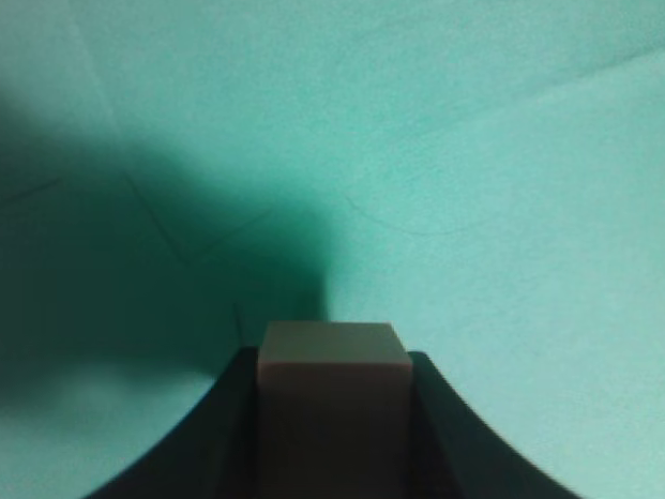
By my estimate, the brown cube at pixel (331, 413) is 10 centimetres from the camera.
Measured in 3D, the distance from the point at (273, 41) to the brown cube at pixel (331, 413) is 9 centimetres.
The straight-line distance between the point at (314, 125) and the point at (189, 187) is 4 centimetres.
The point at (253, 324) is at a depth of 14 centimetres.
Straight-line distance, the point at (483, 351) to the point at (393, 419): 6 centimetres.
Measured from the camera, the point at (483, 351) is 15 centimetres away.
